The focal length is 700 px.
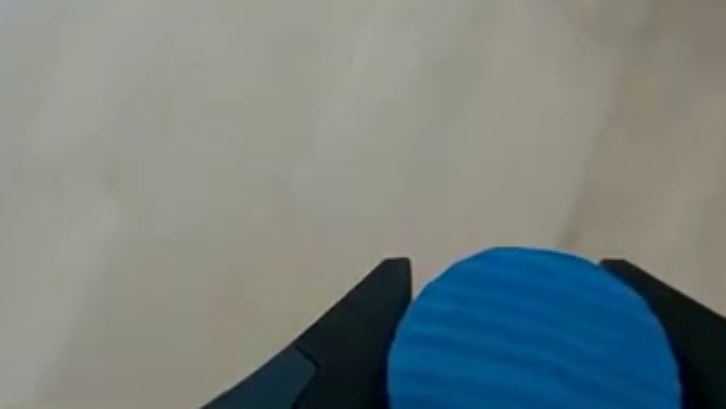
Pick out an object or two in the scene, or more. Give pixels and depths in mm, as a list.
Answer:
- blue cylinder (532, 397): 68 mm

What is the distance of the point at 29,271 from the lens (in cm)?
24.6

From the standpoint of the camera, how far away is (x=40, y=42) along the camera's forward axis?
0.26 meters

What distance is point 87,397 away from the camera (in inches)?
9.41

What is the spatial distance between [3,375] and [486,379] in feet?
0.72

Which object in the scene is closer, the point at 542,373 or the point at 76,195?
the point at 542,373

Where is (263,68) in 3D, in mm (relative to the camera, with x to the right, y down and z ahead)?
(-35, -49, 251)

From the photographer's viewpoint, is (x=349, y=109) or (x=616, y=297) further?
(x=349, y=109)

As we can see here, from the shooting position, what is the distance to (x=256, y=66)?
25.2cm

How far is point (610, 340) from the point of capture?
70mm

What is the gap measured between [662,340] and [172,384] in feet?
0.64

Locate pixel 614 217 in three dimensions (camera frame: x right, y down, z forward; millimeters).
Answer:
(87, 5, 237)

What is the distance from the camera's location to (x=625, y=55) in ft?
0.80

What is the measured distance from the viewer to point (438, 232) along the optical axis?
0.787 ft

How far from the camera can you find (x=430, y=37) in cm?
25.0

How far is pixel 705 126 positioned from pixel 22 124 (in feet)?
0.79

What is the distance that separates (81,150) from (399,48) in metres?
0.12
